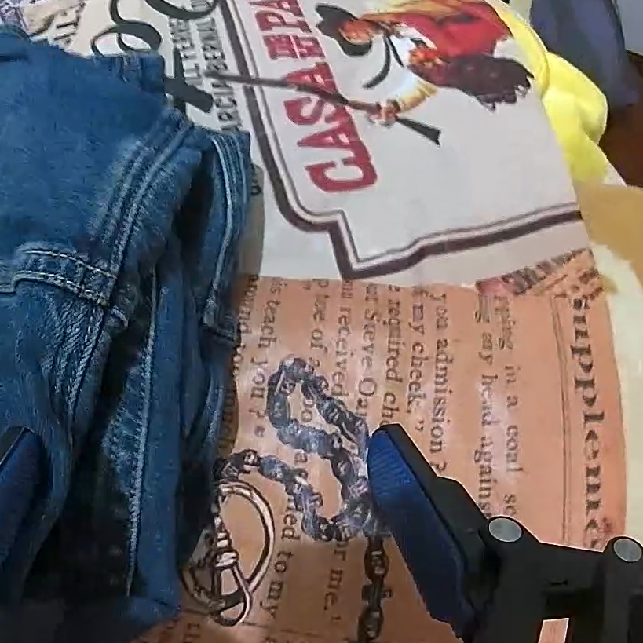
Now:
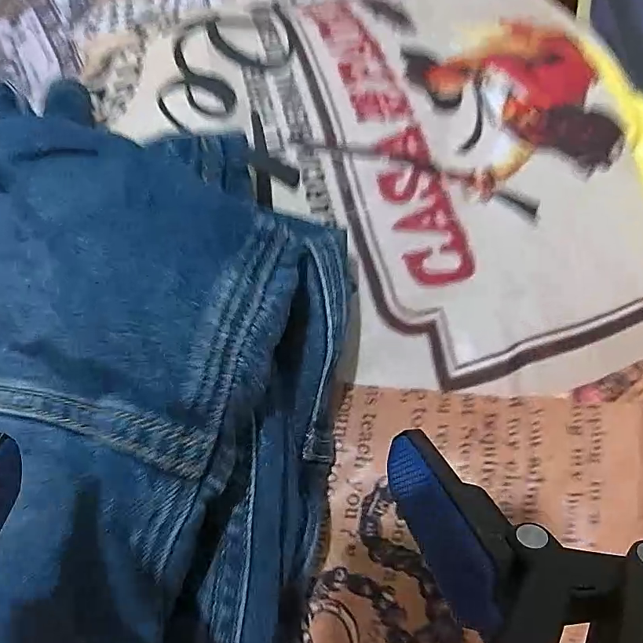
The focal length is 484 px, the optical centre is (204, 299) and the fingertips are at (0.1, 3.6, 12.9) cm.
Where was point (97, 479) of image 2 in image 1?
[10, 325]
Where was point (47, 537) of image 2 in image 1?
out of view
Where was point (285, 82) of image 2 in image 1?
[206, 28]
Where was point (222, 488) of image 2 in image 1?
[126, 322]
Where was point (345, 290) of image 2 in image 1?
[246, 180]
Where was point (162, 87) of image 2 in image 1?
[96, 35]
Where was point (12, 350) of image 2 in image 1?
out of view
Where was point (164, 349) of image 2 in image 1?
[72, 197]
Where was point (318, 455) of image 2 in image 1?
[220, 328]
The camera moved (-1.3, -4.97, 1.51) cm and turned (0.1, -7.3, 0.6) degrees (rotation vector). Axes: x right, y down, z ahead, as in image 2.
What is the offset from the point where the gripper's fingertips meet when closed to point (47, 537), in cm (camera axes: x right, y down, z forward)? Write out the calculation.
In image 1: out of view, so can't triangulate
Estimated depth ≈ 12.9 cm
Right of the camera ≈ -4.8 cm
Down from the camera ≈ 7.2 cm
From the fingertips = (right, down, depth) - fingertips = (-4.8, 7.2, 12.9) - (0.1, 3.6, 12.9) = (-4.9, 3.6, 0.0) cm
Between the fingers? no
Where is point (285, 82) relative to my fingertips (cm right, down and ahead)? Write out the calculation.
In image 1: (206, 28)
Lens distortion: too large to triangulate
Estimated depth ≈ 26.9 cm
Right of the camera ≈ 4.9 cm
Down from the camera ≈ -13.1 cm
From the fingertips = (right, down, depth) - fingertips = (4.9, -13.1, 26.9) - (0.1, 3.6, 12.9) = (4.8, -16.7, 14.0) cm
Between the fingers? no
